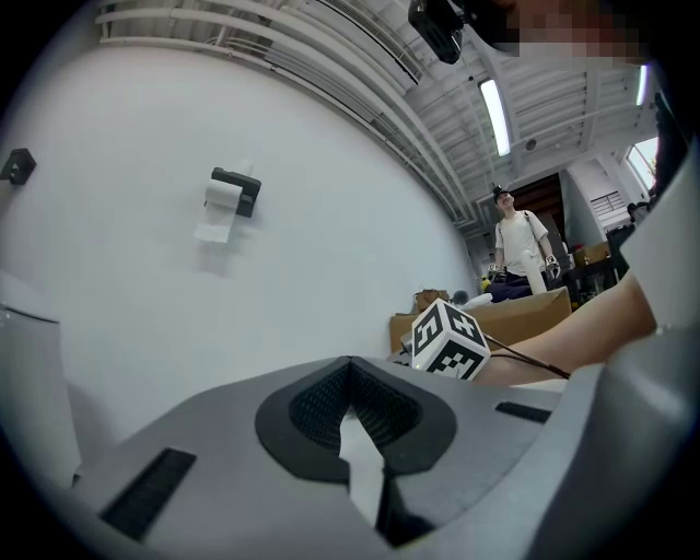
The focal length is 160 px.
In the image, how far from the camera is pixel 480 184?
2024 millimetres

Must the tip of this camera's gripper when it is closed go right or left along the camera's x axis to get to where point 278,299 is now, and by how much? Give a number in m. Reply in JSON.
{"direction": "left", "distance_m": 0.245}

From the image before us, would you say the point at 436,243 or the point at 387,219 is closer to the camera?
the point at 387,219

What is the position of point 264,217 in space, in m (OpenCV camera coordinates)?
(-0.312, -0.224, 0.542)

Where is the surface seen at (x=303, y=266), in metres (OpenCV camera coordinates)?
(-0.175, -0.046, 0.607)

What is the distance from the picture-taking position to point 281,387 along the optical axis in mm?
67

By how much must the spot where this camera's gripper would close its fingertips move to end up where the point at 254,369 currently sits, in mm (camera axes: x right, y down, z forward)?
(-295, 220, 309)

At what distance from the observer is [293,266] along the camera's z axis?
58.1cm

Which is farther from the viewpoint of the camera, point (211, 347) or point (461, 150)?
point (461, 150)

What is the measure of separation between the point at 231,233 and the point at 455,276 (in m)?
2.233

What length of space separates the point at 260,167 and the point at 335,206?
1.254 ft

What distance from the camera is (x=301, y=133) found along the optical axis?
743 millimetres

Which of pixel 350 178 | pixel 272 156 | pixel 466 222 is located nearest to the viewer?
pixel 272 156

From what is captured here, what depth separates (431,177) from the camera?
198.4cm

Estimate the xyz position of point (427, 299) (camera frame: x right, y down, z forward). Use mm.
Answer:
(497, 134, 1004)

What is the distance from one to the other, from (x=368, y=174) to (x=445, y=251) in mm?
1343

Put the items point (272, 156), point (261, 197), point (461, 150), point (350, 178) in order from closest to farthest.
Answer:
point (261, 197)
point (272, 156)
point (350, 178)
point (461, 150)

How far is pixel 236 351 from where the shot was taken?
40.2 centimetres

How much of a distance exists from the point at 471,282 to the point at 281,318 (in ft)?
10.353

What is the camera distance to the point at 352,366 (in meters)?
0.097

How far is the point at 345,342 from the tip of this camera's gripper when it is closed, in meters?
0.581

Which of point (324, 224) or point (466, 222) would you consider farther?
point (466, 222)

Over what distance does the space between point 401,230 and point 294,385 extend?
1.254 metres

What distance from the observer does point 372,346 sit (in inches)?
29.23

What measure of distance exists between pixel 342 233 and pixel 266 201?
366 millimetres

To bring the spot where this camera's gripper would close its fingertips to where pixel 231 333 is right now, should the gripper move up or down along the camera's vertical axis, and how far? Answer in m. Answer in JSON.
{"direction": "down", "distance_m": 0.105}

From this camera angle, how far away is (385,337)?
0.812 metres
